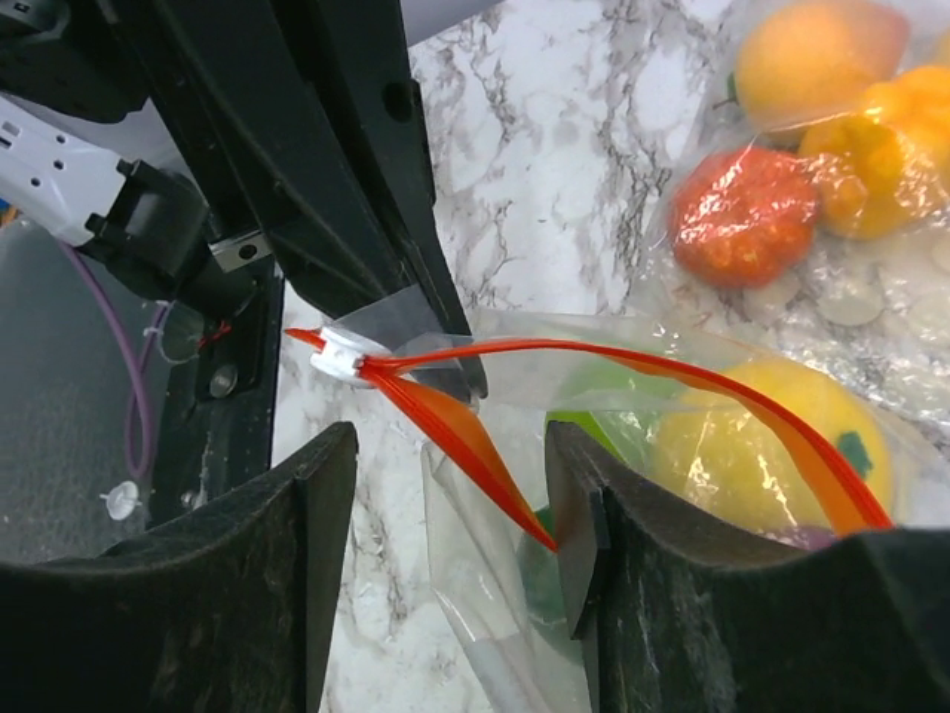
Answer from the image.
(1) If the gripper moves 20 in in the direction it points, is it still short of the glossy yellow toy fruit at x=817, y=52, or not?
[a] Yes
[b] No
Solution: b
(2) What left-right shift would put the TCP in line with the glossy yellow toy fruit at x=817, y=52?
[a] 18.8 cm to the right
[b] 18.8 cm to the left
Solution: a
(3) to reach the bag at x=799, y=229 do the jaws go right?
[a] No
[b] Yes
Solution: b
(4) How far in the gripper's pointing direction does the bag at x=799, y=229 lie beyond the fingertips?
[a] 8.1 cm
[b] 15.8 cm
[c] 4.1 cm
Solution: b
